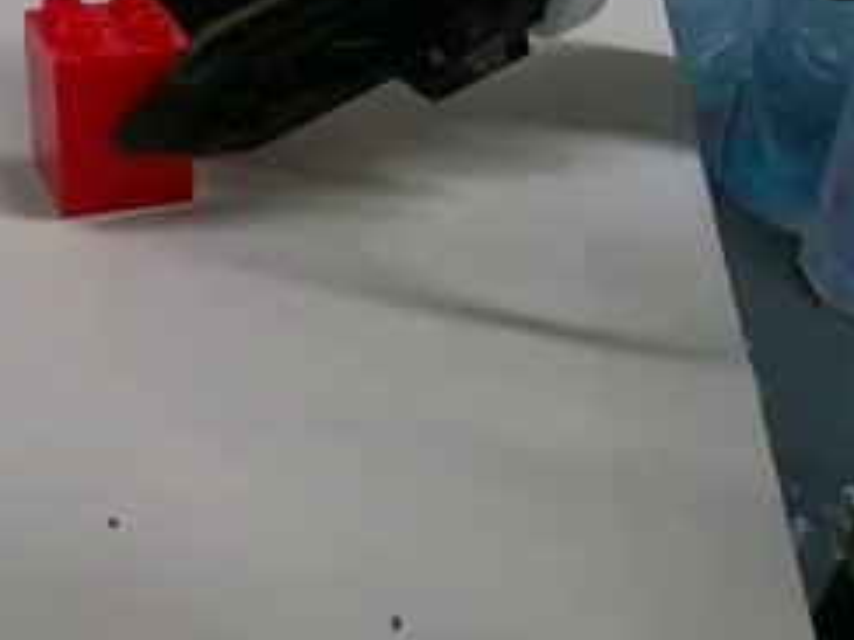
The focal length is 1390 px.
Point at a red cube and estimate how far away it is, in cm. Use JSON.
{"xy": [96, 54], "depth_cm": 28.5}
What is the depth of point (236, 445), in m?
0.235
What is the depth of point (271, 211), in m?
0.303
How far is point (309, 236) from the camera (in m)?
0.294
